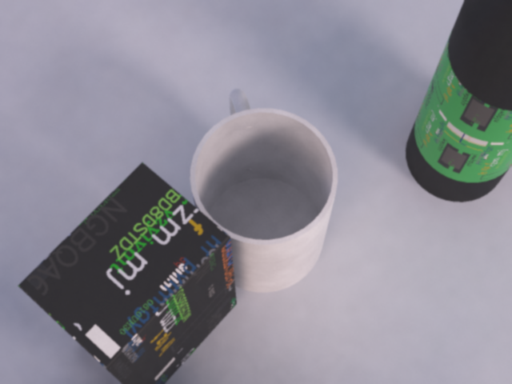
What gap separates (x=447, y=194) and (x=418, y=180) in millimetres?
25

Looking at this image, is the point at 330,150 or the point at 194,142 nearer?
the point at 330,150

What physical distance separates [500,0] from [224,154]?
20.8 centimetres

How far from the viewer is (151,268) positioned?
43.4cm

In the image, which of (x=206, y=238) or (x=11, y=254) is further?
(x=11, y=254)

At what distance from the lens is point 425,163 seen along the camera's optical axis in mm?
587

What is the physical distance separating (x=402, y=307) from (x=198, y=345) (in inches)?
5.76

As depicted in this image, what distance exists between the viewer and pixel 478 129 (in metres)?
0.504

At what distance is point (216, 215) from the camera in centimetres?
60.6

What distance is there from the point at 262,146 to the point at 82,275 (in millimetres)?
178

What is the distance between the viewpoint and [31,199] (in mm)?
615

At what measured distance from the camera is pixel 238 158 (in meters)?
0.572

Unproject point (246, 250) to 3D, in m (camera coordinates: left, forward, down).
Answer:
(0.006, 0.498, 0.035)

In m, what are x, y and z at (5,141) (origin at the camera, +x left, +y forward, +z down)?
(0.192, 0.632, -0.039)

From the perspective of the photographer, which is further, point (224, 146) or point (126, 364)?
point (224, 146)

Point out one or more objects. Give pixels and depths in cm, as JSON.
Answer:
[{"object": "box", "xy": [138, 280], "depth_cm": 43.1}]

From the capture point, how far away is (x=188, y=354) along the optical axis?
22.25 inches

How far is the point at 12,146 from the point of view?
0.631 m
